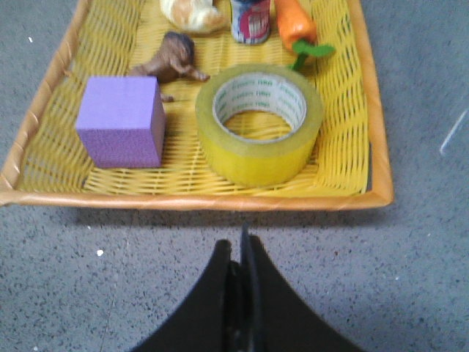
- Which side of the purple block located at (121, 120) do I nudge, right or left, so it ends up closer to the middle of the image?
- left
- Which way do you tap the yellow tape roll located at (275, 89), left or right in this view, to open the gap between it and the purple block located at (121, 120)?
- right
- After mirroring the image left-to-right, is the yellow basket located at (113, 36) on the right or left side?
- right
